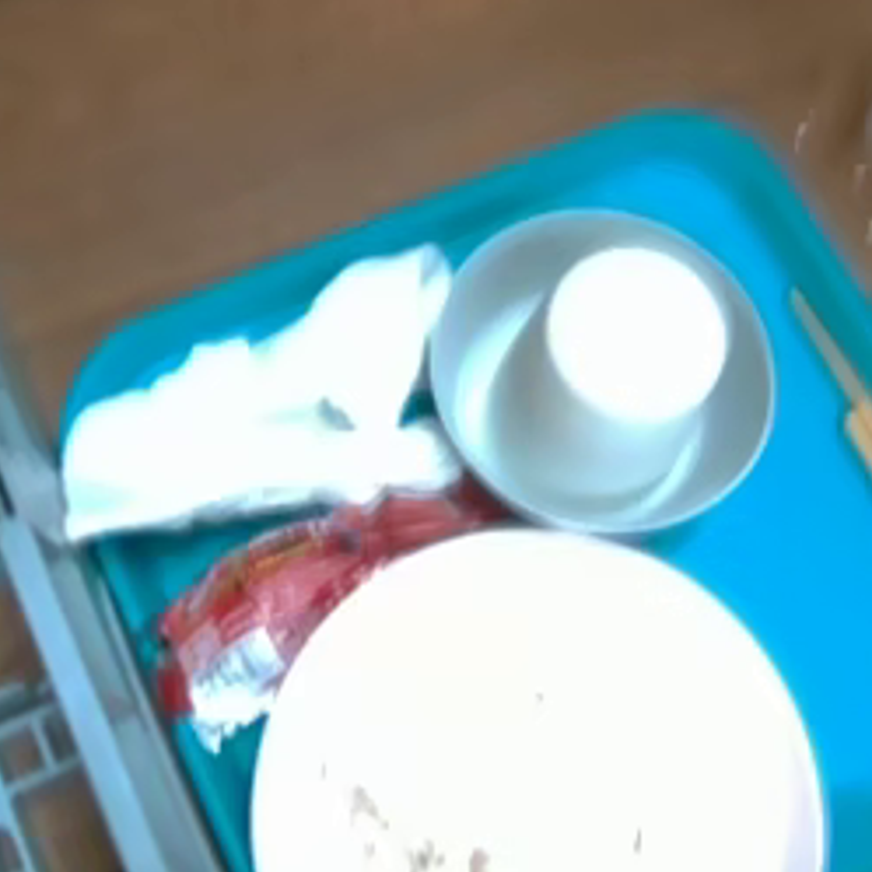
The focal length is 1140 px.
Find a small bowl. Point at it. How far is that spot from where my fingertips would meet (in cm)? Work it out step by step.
Where the fingertips would meet: pixel (409, 863), depth: about 9.5 cm
Small bowl: pixel (481, 337), depth: about 40.1 cm
Ahead = object depth - fingertip depth = 40.1 - 9.5 = 30.6 cm
Right of the fingertips: about 2.2 cm
Down from the fingertips: about -7.7 cm
Total distance = sqrt(ahead^2 + right^2 + down^2) = sqrt(30.6^2 + 2.2^2 + (-7.7)^2) = 31.6 cm
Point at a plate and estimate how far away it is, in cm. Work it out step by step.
Position in the image: (537, 786)
Edges: (253, 807), (821, 807)
Size in the image = 821 - 253 = 568 px
Real size: about 18.6 cm
Depth = focal length * real size / size in the image = 1140 * 18.6 / 568 = 37.3 cm
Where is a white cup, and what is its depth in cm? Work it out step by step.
Position in the image: (621, 341)
Edges: (560, 491), (662, 253)
Size in the image = sqrt((662 - 560)^2 + (491 - 253)^2) = 259 px
Real size: about 8.5 cm
Depth = focal length * real size / size in the image = 1140 * 8.5 / 259 = 37.4 cm
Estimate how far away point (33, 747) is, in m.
0.371
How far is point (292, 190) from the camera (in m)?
0.464
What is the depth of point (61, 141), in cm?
46.5
